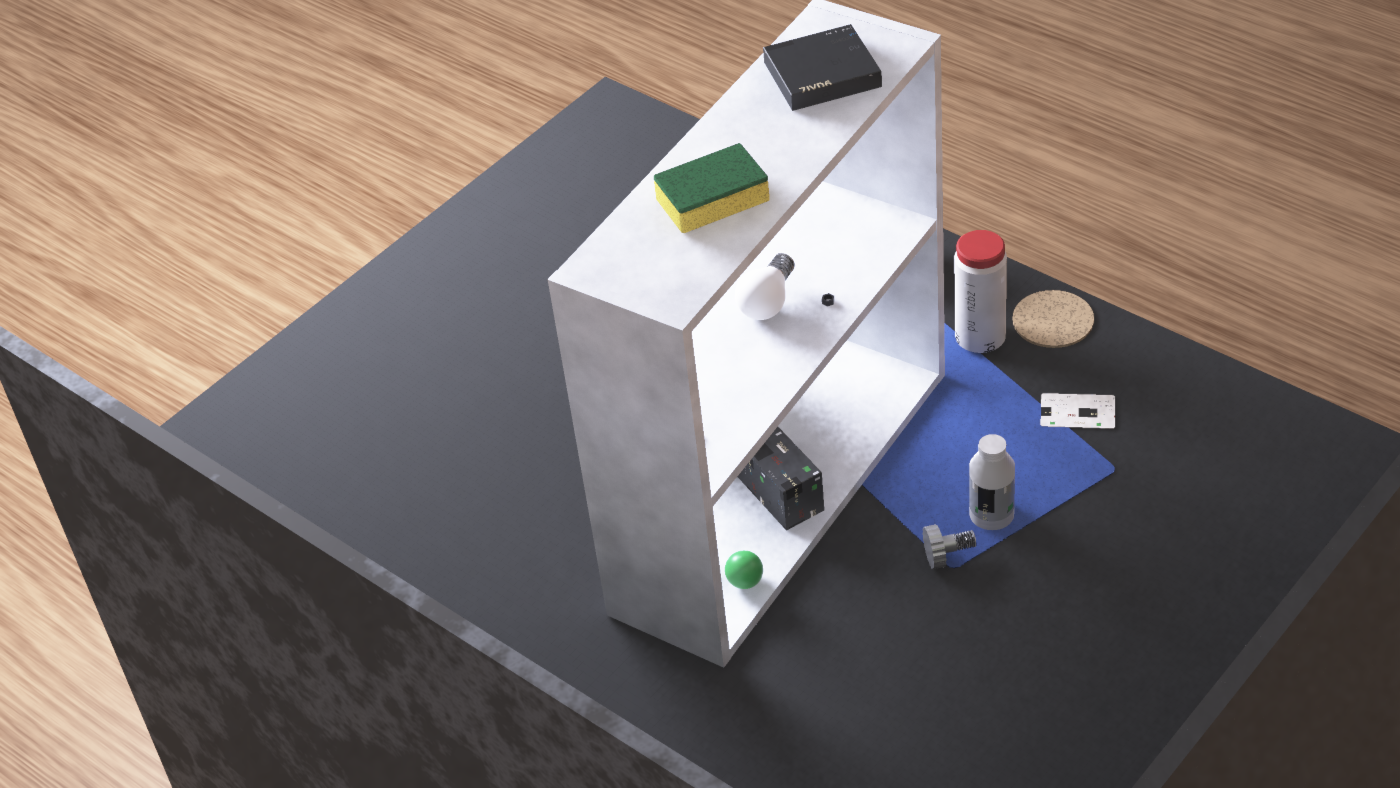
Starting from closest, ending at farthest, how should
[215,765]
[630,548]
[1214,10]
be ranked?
[630,548] < [215,765] < [1214,10]

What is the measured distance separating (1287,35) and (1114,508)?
1.868 meters

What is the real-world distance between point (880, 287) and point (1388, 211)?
163.8cm

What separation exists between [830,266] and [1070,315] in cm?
42.1

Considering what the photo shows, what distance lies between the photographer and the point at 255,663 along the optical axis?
260.9 centimetres

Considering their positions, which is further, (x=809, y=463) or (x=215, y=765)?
(x=215, y=765)

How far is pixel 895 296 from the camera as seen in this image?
269.5cm

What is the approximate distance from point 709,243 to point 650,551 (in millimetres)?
373

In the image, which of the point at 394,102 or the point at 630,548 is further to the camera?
the point at 394,102

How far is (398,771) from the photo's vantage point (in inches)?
98.96

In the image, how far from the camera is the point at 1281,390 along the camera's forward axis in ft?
8.858

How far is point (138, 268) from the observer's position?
3989 millimetres

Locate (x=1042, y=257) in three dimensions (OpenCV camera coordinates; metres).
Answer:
(0.568, -0.227, 3.814)

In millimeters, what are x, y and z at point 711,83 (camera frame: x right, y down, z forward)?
(21, -571, 4222)

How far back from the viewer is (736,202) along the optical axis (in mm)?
2221

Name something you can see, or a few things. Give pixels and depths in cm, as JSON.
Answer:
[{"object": "bulb", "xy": [764, 288], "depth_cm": 244.2}, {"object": "bottle", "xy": [992, 484], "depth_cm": 252.9}]

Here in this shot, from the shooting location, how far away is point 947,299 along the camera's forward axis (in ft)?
9.375

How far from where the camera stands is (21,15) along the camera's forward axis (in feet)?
14.981
